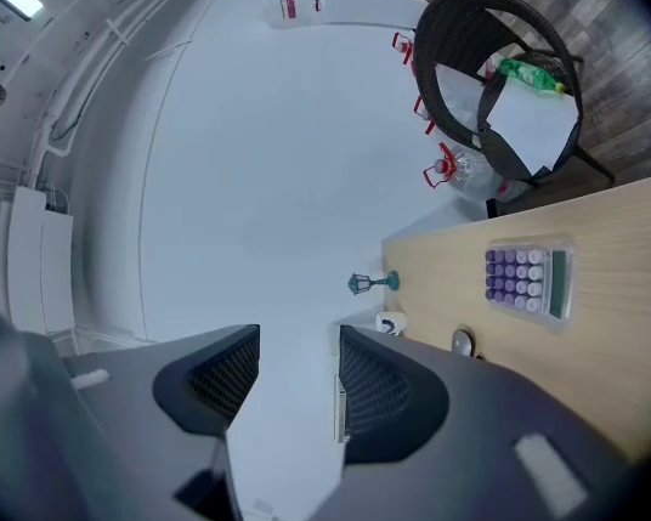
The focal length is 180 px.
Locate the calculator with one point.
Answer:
(527, 277)

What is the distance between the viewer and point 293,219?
79.2 cm

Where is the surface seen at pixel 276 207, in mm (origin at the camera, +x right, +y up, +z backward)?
(-221, 242, -787)

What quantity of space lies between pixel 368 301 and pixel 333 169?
0.62 m

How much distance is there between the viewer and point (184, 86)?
0.72m

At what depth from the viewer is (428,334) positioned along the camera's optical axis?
1.539 ft

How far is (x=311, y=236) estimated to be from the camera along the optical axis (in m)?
0.80

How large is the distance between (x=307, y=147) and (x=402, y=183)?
1.589ft

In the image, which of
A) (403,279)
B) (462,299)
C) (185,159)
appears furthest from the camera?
(185,159)

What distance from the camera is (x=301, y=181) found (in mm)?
786

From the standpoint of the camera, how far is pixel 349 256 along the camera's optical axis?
2.655ft

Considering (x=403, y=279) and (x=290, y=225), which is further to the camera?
(x=290, y=225)

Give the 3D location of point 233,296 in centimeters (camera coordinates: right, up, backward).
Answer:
(-42.6, -18.0, -79.7)

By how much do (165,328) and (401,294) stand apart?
1.20m

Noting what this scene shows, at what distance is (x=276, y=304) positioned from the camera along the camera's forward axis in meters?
0.81

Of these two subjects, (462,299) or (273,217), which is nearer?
(462,299)

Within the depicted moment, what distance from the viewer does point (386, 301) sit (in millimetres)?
802

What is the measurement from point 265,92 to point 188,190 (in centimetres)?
70.6
